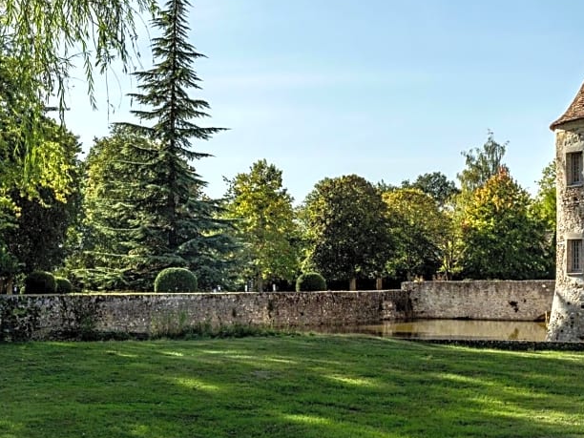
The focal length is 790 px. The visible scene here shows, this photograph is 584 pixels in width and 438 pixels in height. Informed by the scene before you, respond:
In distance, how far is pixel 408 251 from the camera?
153 feet

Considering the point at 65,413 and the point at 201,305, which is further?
the point at 201,305

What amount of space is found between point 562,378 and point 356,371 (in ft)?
10.1

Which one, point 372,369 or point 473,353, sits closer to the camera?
point 372,369

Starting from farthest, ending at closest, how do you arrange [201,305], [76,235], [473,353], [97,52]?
[76,235] > [201,305] > [473,353] > [97,52]

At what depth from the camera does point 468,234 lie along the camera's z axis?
43361 millimetres

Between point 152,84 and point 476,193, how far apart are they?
20.8 metres

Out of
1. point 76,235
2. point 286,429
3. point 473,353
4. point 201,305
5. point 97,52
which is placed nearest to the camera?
point 97,52

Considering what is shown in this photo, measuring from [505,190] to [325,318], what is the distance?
60.1 ft

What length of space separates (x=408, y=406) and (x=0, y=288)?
715 inches

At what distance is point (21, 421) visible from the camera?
353 inches

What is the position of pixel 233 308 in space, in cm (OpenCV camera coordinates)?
(-188, 288, 2559)

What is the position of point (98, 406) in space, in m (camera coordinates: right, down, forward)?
(-2.33, 2.25, 9.68)

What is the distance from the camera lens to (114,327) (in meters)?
21.8

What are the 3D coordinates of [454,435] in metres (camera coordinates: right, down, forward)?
(1.74, 2.32, 8.51)

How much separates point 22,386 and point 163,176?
2248 cm

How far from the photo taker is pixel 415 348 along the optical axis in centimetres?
1540

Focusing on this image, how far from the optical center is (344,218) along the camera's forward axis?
42024 millimetres

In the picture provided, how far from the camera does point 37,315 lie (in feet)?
61.1

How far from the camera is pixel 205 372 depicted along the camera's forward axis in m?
11.9

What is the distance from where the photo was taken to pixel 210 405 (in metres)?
9.77

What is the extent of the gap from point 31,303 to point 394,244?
1080 inches

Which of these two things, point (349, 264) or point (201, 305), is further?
point (349, 264)
